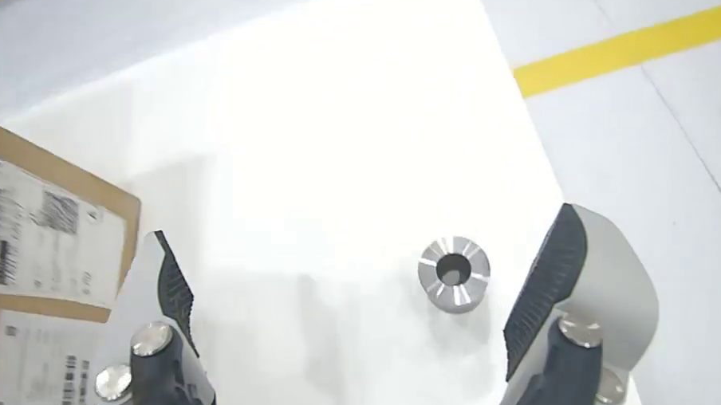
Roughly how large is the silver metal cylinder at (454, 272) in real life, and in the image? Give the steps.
Real span ~ 4.2 cm
Endpoints: (454, 236), (454, 312)
Apparent span = 312 - 236 = 76 px
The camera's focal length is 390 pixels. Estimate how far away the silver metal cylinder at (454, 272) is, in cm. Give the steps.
Distance = focal length * real span / apparent span = 390 * 4.2 / 76 = 21.6 cm
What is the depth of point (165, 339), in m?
0.082
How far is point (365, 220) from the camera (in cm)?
28.9
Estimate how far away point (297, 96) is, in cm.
34.4
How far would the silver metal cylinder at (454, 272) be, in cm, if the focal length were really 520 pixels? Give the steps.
Distance = focal length * real span / apparent span = 520 * 4.2 / 76 = 28.7 cm
